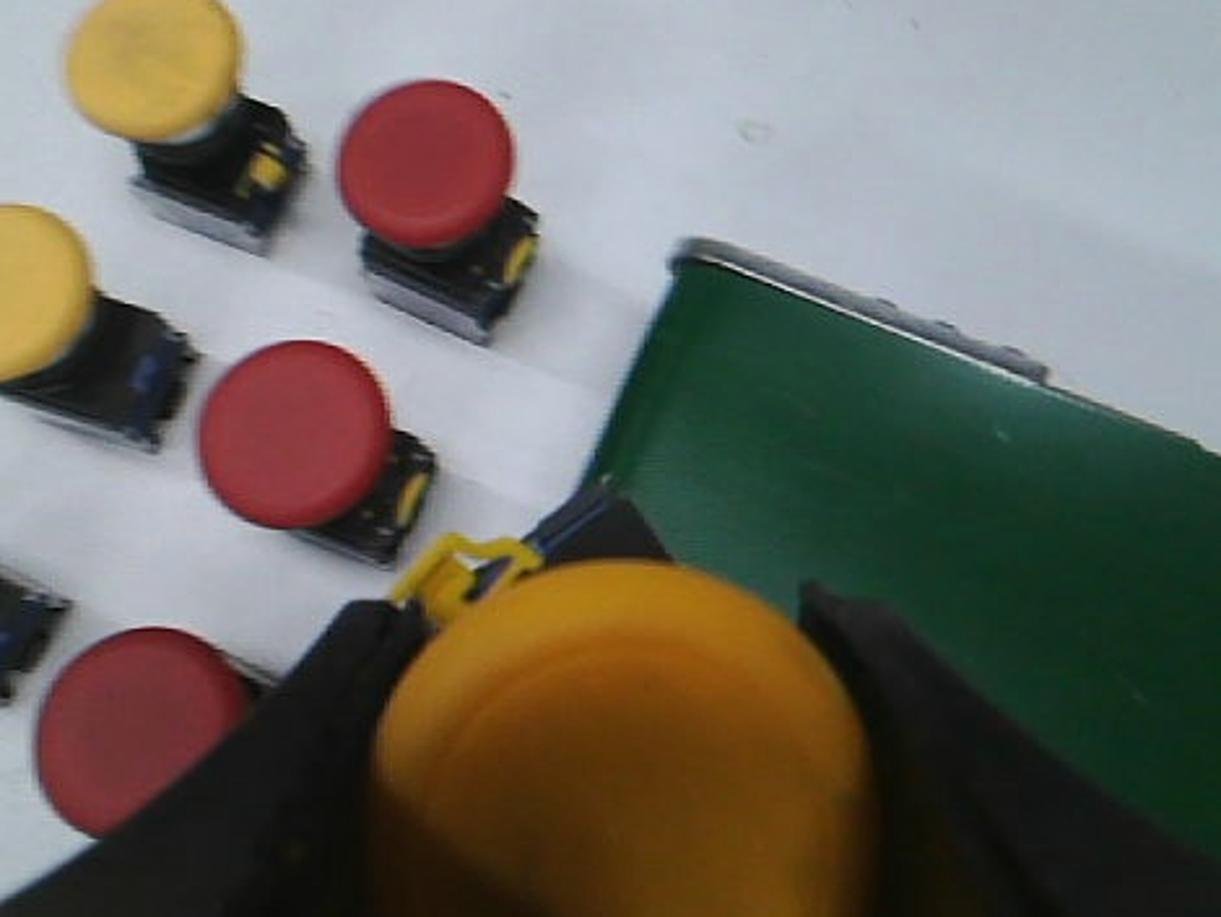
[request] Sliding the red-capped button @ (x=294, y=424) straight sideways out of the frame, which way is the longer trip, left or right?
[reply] right
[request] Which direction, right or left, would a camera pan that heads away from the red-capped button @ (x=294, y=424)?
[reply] right
